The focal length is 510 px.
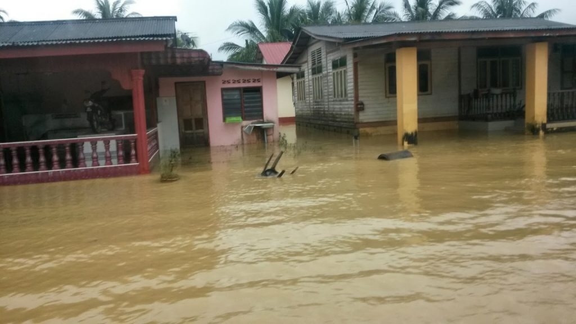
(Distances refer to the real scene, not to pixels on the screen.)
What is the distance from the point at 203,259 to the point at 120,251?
0.97 m

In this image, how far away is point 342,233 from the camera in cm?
527

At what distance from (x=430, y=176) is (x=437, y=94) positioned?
33.0 ft

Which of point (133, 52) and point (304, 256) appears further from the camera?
point (133, 52)

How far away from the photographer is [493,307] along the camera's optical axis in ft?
11.2

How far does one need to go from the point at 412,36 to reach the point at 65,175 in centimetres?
826

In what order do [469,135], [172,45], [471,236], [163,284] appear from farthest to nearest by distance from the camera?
1. [469,135]
2. [172,45]
3. [471,236]
4. [163,284]

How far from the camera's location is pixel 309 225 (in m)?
5.66

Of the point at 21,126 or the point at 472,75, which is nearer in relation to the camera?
the point at 21,126

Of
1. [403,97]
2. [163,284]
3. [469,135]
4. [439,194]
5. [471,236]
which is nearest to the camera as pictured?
[163,284]

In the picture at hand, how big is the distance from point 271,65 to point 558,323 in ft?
40.9

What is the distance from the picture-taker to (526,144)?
40.4 ft

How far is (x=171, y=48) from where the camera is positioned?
34.7 feet

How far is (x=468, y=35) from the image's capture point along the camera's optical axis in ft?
41.9

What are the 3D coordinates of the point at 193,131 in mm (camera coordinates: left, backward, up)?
(2849, -15359, 910)

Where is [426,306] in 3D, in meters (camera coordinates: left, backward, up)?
(-0.95, -3.48, -0.99)

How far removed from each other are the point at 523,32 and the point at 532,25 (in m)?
5.41

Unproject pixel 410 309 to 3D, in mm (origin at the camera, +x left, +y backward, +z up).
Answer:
(-829, -3443, -1001)

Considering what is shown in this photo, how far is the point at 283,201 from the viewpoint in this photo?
23.0ft

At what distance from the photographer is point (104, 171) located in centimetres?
980

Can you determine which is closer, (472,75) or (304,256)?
(304,256)

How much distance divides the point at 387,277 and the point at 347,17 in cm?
3388

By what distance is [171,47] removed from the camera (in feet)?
34.4
